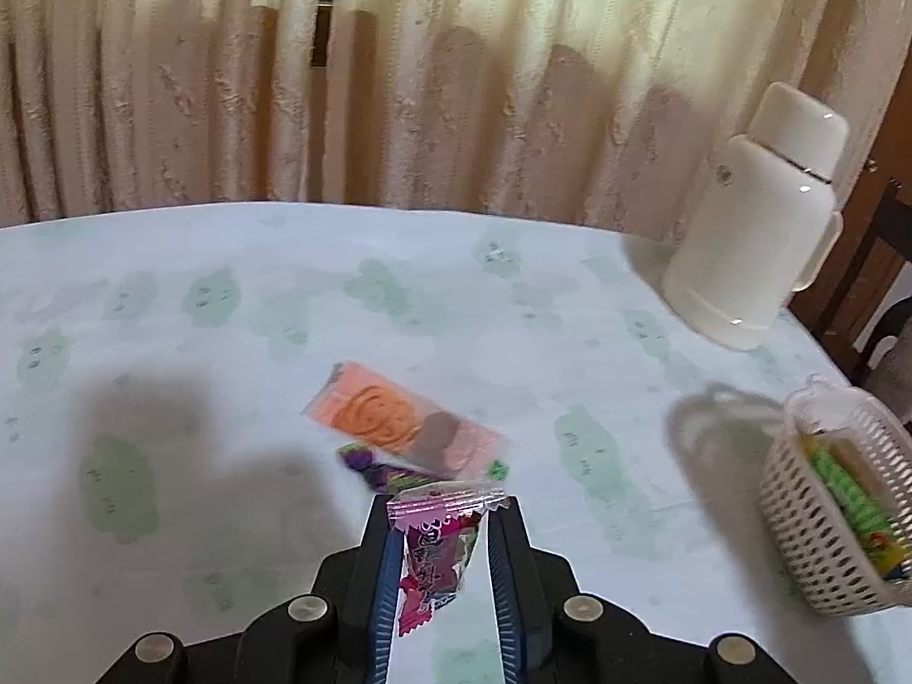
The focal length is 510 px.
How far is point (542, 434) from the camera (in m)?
0.310
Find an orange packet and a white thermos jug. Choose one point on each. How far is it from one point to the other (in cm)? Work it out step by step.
Orange packet: at (359, 403), depth: about 28.7 cm
White thermos jug: at (760, 235), depth: about 36.6 cm
Offset in the image plane: about 34.7 cm
Depth offset = 36.6 - 28.7 = 7.9 cm
Distance = sqrt(offset in the image plane^2 + depth offset^2) = sqrt(34.7^2 + 7.9^2) = 35.6 cm
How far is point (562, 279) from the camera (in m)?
0.446
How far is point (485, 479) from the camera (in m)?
0.271
